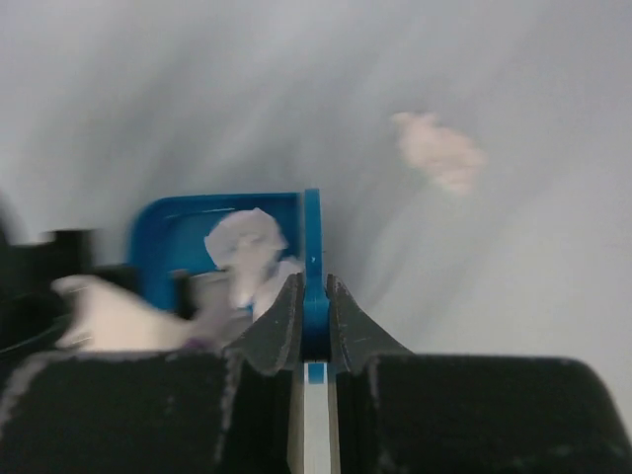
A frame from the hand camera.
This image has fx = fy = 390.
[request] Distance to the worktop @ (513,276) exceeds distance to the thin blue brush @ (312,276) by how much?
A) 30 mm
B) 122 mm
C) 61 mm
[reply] B)
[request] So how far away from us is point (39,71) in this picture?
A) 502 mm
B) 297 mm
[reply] B)
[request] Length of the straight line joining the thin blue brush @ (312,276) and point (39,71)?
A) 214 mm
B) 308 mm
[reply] B)
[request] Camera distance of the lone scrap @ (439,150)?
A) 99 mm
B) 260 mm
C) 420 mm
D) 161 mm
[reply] B)
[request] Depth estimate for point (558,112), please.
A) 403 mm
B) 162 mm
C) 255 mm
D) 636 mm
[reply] C)
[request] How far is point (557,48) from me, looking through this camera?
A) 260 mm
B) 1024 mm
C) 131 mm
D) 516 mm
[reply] A)
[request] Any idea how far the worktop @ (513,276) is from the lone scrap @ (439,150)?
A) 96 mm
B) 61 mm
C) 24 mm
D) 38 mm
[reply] A)
